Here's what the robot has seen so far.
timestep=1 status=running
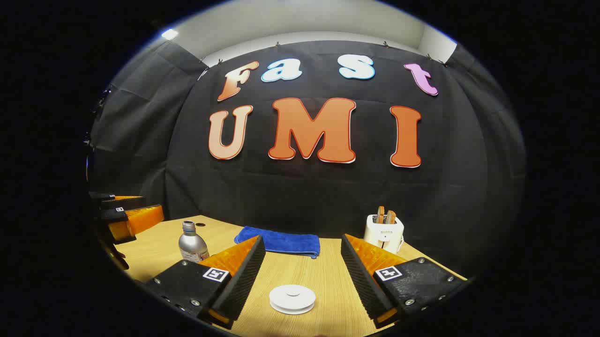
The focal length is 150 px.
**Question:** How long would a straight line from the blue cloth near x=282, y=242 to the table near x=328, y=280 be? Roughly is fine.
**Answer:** approx 27 centimeters

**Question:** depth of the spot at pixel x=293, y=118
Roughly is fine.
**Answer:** Roughly 61 centimeters.

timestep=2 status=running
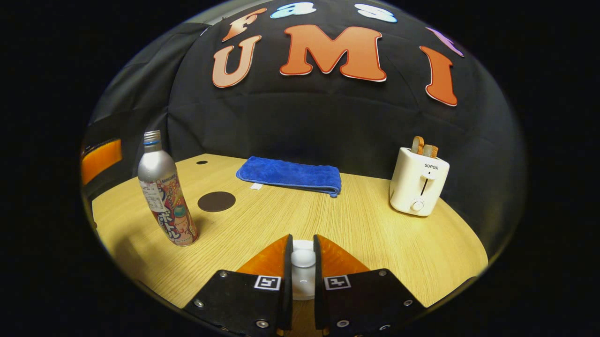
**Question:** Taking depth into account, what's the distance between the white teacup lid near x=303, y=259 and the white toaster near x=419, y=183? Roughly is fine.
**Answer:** roughly 30 centimeters

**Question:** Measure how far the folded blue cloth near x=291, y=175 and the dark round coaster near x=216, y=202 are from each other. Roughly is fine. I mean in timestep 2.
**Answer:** Close to 24 centimeters.

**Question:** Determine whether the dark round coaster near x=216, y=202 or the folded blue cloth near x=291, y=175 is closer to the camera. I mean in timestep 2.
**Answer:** The dark round coaster sits closer.

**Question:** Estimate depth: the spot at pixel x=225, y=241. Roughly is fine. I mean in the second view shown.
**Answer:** About 20 centimeters from the camera.

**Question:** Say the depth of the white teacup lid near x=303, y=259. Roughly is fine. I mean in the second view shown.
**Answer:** Approximately 10 centimeters.

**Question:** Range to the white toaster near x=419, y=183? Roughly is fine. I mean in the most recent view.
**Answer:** Somewhere near 25 centimeters.

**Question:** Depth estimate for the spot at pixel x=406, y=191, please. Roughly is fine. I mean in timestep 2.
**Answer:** 28 centimeters.

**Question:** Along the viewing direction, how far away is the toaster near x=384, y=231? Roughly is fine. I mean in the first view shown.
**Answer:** Its depth is about 34 centimeters.

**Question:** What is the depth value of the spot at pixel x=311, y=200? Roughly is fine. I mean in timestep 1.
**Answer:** Roughly 60 centimeters.

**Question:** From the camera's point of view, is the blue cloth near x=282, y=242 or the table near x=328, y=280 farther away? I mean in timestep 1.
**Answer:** The blue cloth.

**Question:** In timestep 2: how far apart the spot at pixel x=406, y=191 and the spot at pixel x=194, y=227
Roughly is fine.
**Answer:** Somewhere around 43 centimeters.

